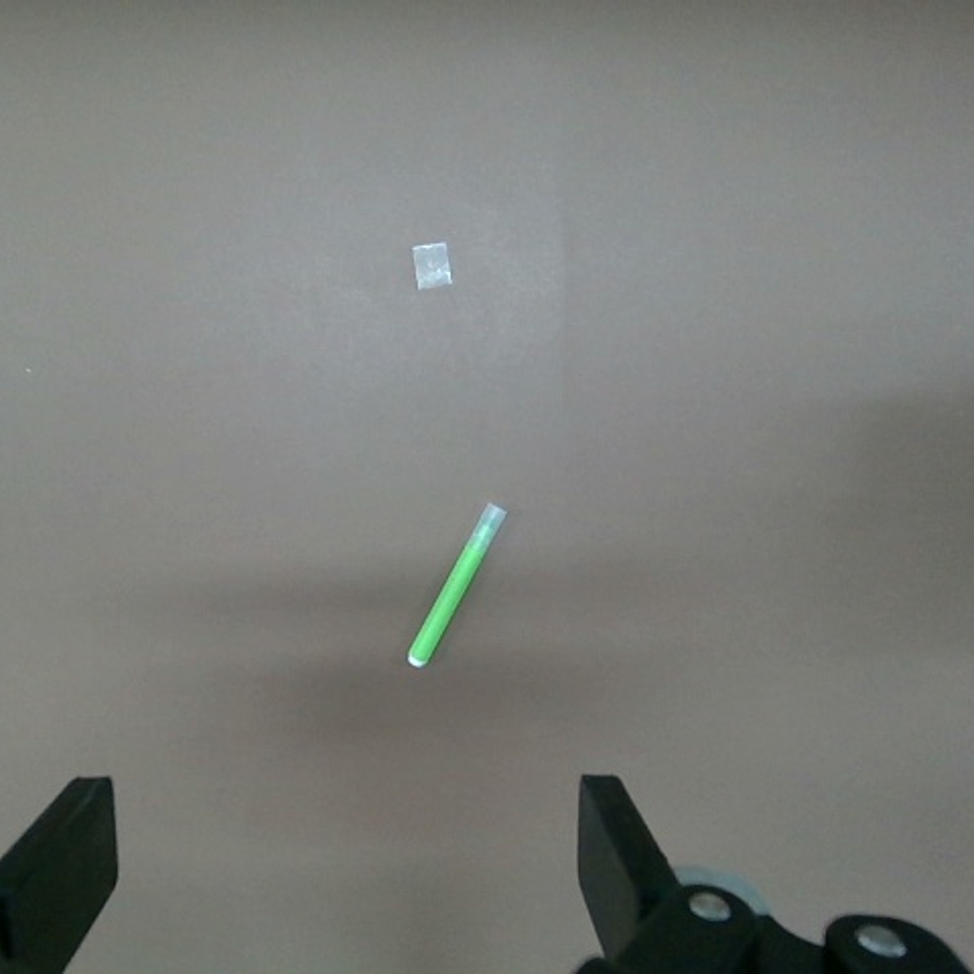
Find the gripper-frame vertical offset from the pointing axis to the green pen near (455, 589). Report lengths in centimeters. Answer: Shift 4.0 cm down.
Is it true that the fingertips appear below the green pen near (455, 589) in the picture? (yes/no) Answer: Yes.
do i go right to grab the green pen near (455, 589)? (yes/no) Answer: Yes.
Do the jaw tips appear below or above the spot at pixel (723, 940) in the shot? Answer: The jaw tips appear above the spot at pixel (723, 940) in the shot.
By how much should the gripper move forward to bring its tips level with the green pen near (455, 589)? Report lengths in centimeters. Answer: Around 39.9 cm forward.
